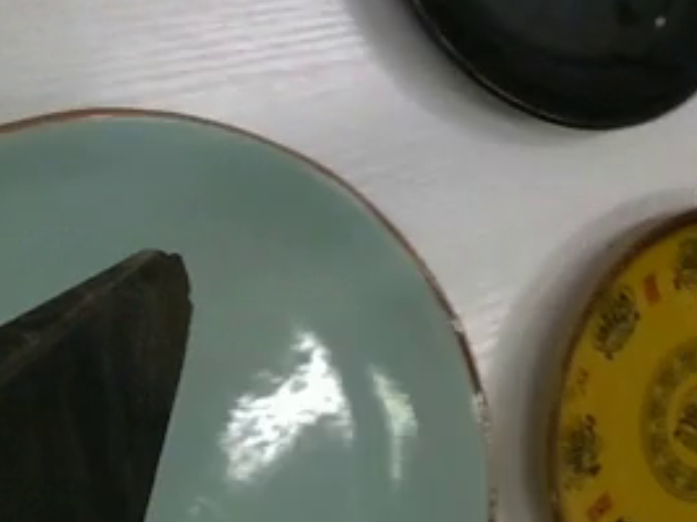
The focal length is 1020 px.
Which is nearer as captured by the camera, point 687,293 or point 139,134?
point 139,134

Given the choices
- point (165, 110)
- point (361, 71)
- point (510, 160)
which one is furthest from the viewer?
point (510, 160)

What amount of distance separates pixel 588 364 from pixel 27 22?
19.0 cm

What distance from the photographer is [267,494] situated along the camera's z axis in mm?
281

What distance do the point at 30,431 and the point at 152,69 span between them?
0.175m

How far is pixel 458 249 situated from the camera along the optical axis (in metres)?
0.306

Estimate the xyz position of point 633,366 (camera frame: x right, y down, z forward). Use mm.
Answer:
(93, 35, 329)

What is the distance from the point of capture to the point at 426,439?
0.288 m

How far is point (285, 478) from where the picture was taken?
0.282 meters

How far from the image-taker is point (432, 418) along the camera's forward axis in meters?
0.287

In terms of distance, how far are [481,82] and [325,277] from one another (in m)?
0.072

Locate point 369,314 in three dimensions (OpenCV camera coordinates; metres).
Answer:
(0.006, 0.014, 0.282)

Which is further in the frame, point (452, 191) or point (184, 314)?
point (452, 191)

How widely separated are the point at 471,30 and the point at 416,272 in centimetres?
7.4

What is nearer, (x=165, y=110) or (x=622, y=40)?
(x=165, y=110)

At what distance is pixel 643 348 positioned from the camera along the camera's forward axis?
33.1cm

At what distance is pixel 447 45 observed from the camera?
0.285m

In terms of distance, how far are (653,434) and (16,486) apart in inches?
10.47

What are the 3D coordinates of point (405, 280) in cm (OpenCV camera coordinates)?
(1.6, 0.5, 27.8)

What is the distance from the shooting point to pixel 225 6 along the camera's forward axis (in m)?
0.276

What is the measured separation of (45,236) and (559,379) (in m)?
0.150

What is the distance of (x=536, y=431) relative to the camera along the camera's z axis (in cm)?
31.9

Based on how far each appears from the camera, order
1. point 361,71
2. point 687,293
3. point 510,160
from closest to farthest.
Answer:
1. point 361,71
2. point 510,160
3. point 687,293
